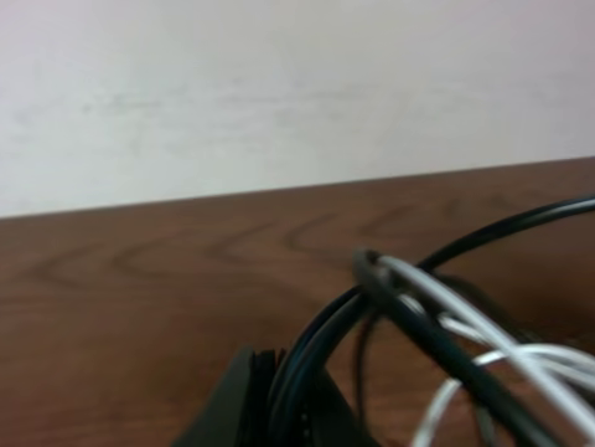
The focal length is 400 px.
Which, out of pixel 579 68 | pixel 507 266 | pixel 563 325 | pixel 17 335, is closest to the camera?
pixel 17 335

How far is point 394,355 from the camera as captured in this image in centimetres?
40.8

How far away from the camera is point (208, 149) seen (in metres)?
0.507

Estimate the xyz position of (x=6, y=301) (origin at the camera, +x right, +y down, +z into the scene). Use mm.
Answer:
(-304, 81, 401)

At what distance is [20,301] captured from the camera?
40.3 centimetres

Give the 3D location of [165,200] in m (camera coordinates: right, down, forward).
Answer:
(-0.180, -0.031, 0.539)

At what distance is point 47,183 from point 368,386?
0.432 metres

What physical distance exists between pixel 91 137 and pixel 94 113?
1.22 inches

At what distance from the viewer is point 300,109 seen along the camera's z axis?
50.8 centimetres

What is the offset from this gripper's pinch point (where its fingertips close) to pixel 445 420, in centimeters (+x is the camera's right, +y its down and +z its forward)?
(13.8, 14.2, 27.0)

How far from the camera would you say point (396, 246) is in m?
0.523

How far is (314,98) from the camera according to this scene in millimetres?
502

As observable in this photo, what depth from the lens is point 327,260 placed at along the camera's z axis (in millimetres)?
494

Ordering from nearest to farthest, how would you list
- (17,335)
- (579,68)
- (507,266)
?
(17,335), (507,266), (579,68)

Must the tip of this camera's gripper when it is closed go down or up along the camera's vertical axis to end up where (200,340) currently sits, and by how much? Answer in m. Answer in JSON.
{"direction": "down", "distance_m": 0.082}

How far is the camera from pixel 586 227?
59.3 centimetres

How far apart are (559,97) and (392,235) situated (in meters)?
0.347

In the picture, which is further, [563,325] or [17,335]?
[563,325]

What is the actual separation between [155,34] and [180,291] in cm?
27.0

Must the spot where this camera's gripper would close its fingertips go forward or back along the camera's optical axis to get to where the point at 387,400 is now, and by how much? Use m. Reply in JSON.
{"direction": "forward", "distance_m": 0.277}

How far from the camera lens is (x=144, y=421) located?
334mm

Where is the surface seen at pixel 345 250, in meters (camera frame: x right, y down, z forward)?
(0.059, 0.033, 0.508)

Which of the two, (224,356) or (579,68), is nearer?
(224,356)

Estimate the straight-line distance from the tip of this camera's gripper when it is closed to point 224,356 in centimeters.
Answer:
31.2

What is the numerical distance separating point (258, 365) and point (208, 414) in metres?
0.022

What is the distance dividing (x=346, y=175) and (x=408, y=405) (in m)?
0.333
